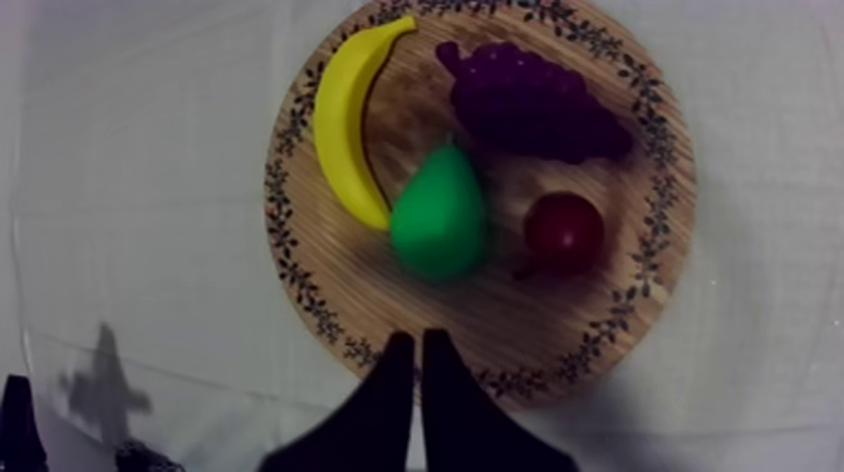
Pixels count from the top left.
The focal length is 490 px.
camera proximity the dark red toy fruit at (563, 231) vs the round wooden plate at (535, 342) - The dark red toy fruit
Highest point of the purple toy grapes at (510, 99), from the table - 5.1 cm
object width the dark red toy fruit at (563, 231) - 4.7 cm
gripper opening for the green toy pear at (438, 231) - 5.8 cm
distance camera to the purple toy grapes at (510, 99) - 26.6 cm
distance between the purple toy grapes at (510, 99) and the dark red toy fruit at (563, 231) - 8.0 cm
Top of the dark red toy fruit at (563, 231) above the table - 4.2 cm
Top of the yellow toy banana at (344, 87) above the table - 3.8 cm
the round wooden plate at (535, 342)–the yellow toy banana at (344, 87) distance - 21.0 cm
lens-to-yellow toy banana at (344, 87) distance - 30.9 cm
